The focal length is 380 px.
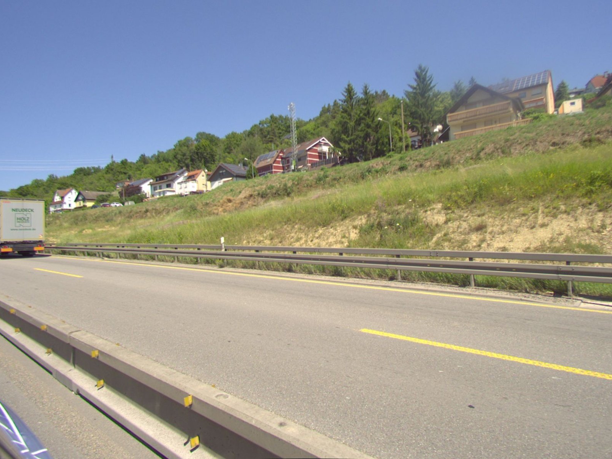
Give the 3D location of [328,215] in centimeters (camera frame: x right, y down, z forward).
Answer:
(116, -70, 1939)

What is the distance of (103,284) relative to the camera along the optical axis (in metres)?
11.6

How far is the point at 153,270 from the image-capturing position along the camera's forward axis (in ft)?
52.3

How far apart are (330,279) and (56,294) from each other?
710 cm

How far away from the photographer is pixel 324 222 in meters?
19.3

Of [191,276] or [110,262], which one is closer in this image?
[191,276]

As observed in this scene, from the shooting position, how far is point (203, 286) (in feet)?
34.9

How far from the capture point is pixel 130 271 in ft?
51.3

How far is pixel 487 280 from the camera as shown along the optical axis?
30.5ft

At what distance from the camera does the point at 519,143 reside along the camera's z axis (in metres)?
31.6

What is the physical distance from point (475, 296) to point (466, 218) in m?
7.21

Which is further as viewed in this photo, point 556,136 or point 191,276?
point 556,136

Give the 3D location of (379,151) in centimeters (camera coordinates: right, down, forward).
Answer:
(1140, -1172, 5853)

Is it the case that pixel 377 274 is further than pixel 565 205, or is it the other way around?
pixel 565 205

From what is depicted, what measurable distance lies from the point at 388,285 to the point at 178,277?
7.25 m

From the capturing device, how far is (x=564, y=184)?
1356 centimetres

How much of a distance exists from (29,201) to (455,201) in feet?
87.9

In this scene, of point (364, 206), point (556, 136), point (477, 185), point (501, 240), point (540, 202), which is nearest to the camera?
point (501, 240)

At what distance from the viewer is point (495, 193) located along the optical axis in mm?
14888

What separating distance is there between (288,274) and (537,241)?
8078mm

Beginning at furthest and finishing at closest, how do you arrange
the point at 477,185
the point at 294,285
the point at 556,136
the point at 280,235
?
the point at 556,136 → the point at 280,235 → the point at 477,185 → the point at 294,285

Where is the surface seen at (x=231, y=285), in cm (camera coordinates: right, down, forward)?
(-205, 152, 1060)

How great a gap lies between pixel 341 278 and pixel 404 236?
509 centimetres
